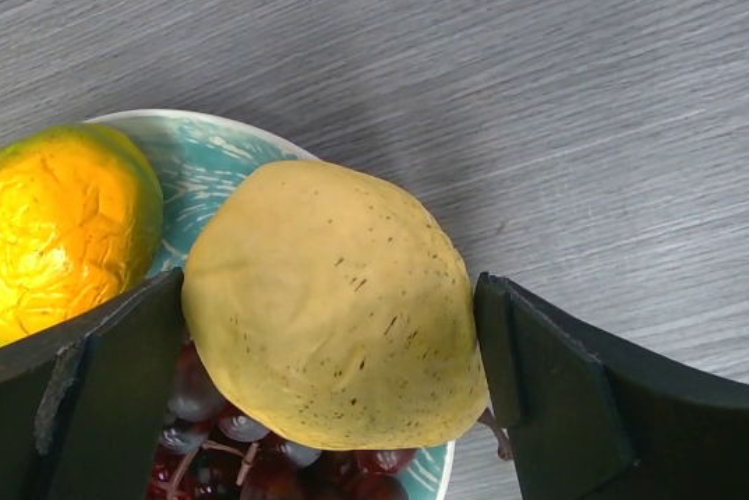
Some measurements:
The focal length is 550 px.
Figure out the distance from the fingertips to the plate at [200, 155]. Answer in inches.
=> Close to 3 in.
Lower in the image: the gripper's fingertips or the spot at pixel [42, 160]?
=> The gripper's fingertips are lower in the image.
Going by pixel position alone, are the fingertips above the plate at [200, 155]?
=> No.
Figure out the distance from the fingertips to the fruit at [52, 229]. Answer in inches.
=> Close to 3 in.
